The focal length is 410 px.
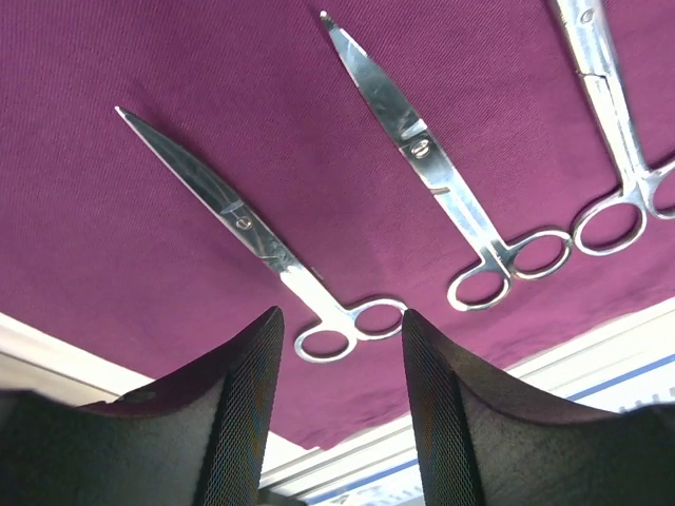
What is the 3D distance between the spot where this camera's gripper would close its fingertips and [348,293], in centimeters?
1.6

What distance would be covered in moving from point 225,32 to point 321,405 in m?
0.185

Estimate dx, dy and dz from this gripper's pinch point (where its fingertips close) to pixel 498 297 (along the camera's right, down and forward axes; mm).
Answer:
(68, -2, 28)

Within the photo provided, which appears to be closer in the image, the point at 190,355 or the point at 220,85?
the point at 220,85

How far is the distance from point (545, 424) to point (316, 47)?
0.094m

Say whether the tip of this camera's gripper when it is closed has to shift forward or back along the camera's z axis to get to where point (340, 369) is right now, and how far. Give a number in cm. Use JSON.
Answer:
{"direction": "forward", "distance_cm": 5.2}

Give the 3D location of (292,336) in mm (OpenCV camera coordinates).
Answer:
(-22, 35, 178)

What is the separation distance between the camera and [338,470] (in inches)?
11.45

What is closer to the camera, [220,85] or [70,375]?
[220,85]

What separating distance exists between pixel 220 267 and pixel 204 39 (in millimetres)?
74

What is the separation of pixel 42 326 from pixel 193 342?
0.054 metres

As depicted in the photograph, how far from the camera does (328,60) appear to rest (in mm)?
103

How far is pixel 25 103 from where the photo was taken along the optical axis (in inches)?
3.92

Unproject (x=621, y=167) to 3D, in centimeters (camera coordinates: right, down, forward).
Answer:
(9.4, -3.0, 13.8)

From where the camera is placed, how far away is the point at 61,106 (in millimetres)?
101

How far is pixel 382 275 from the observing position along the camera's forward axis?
0.160 meters

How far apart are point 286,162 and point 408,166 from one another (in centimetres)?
3.7

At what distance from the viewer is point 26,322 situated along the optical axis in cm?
14.9

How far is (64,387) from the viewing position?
0.589 ft

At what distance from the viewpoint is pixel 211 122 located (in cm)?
10.9

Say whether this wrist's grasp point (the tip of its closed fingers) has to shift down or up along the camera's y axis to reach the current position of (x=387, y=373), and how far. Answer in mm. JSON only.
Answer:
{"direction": "down", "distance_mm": 39}

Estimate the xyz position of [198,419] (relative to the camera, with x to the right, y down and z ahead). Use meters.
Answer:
(-0.022, 0.025, 0.063)

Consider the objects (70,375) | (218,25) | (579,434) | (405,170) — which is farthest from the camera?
(70,375)

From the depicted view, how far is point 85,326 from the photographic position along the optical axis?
0.155 meters

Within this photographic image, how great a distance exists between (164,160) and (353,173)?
55 millimetres

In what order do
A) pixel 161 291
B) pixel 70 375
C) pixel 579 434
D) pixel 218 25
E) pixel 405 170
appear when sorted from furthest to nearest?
1. pixel 70 375
2. pixel 161 291
3. pixel 405 170
4. pixel 218 25
5. pixel 579 434

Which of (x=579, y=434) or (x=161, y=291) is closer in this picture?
(x=579, y=434)
